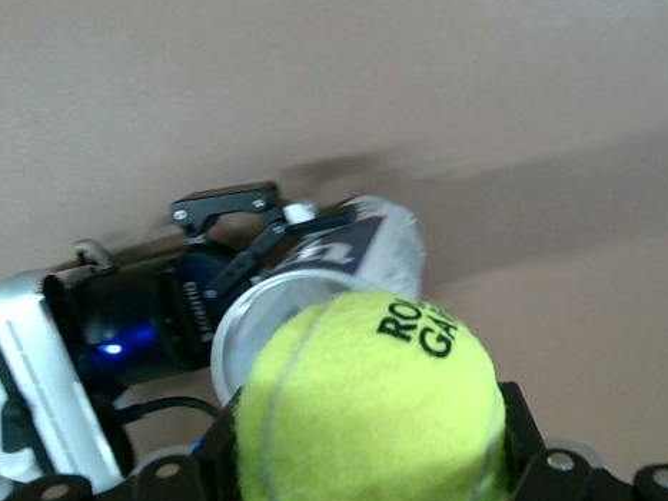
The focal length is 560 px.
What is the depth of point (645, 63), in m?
0.379
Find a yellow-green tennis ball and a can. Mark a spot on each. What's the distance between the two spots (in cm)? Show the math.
Yellow-green tennis ball: at (369, 421), depth ≈ 11.5 cm
Can: at (375, 254), depth ≈ 26.8 cm
Offset in the image plane ≈ 2.3 cm
Depth offset = 26.8 − 11.5 = 15.3 cm
Total distance = √(offset in the image plane² + depth offset²) = √(2.3² + 15.3²) = 15.5 cm
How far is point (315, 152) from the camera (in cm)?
40.1
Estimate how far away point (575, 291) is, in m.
0.422
